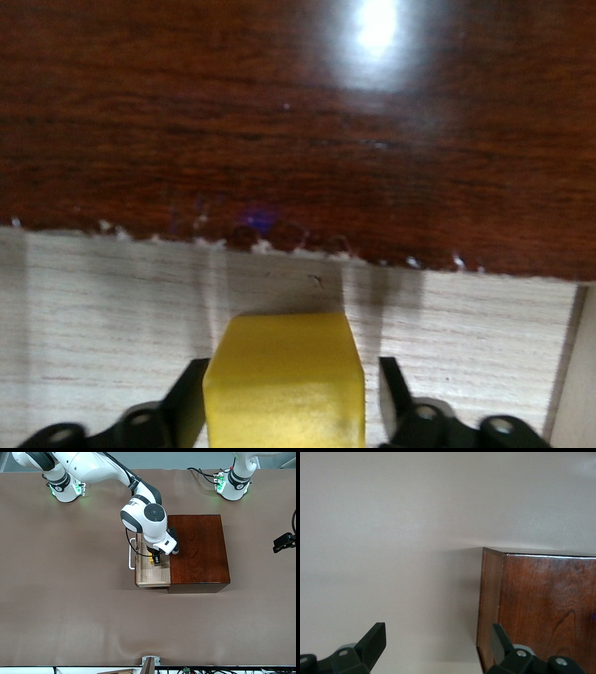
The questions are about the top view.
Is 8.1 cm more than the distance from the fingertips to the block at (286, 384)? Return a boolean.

True

